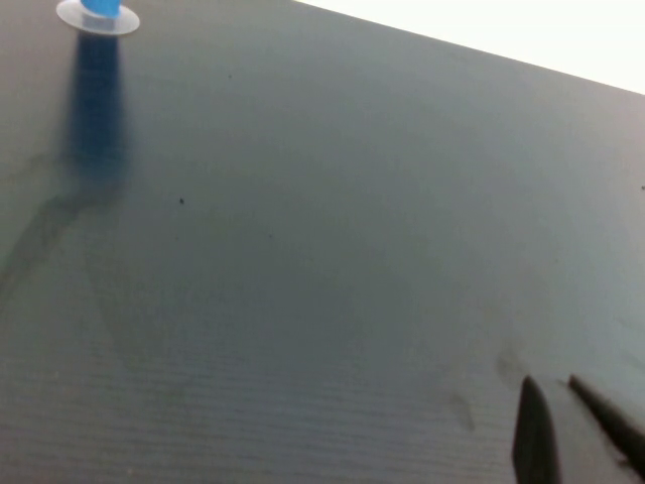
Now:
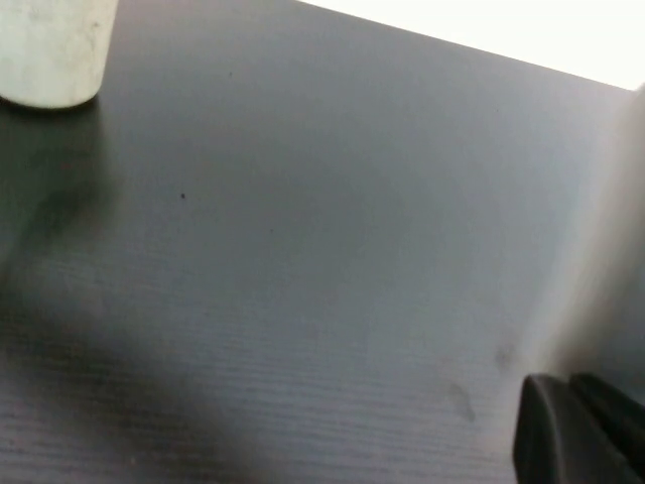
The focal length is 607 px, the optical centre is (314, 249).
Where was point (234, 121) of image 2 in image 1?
[233, 124]
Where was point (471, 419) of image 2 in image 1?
[470, 429]
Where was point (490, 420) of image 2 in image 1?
[489, 430]
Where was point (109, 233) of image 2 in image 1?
[107, 239]
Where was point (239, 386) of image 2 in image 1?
[237, 396]
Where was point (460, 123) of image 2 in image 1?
[460, 126]
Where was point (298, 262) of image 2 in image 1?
[297, 269]
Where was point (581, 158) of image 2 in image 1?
[581, 162]
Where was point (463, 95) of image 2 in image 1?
[463, 97]
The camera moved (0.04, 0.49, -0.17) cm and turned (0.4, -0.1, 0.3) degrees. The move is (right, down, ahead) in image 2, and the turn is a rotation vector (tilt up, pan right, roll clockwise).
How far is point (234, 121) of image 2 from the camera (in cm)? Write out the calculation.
Same point in image 1: (233, 124)
Lens distortion: small
Without the rotation = (233, 124) rotated by (-0.4, 0.1, -0.3) degrees = (234, 129)
Shift in y = 129 - 121 = 8 px, too small to triangulate
Depth by eye ≈ 37.0 cm
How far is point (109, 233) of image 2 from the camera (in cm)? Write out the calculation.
Same point in image 1: (107, 239)
Lens distortion: small
Without the rotation = (107, 239) rotated by (-0.4, 0.1, -0.3) degrees = (108, 244)
Shift in y = 244 - 233 = 11 px
Pixels from centre = 244 - 249 = -5 px
Depth = (focal length * move down - pixels from centre * move ahead) / shift = (607 * 0.49 - (-5) * (-0.17)) / 11 = (297.43 - 0.85) / 11 = 296.58 / 11 = 27.0 cm
